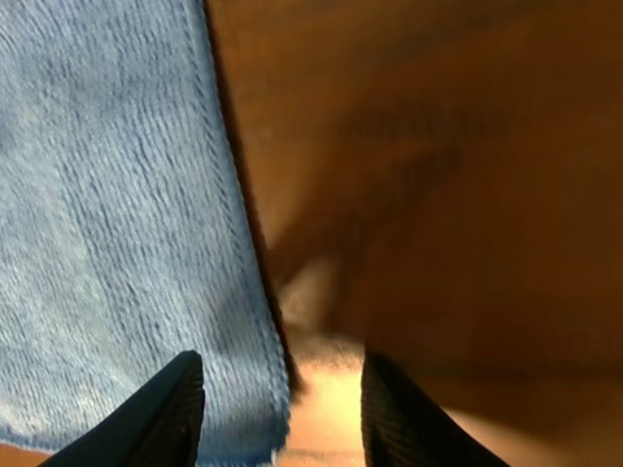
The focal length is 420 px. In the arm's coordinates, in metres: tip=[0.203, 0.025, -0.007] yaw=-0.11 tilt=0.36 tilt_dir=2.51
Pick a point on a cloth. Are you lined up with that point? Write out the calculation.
Cloth: pixel (65, 270)
Going straight down, the gripper lands at: (288, 372)
Error right in the picture ~ -0.064 m
Error up in the picture ~ 0.018 m
Picture right, in the arm's axes = (cos(yaw), sin(yaw)) = (cos(-0.11), sin(-0.11)) = (0.994, -0.110)
Picture up, in the arm's axes = (-sin(yaw), cos(yaw)) = (0.110, 0.994)
Move = error right * picture right + error up * picture up = -0.064 * (0.994, -0.110) + 0.018 * (0.110, 0.994) = (-0.062, 0.025) m
New position = tip + move = (0.203, 0.025) + (-0.062, 0.025) = (0.141, 0.050) m
Distance to move = sqrt((-0.062)**2 + 0.025**2) = 0.067 m
Lined up (within 0.02 m)? 0.067 >= 0.02, so no
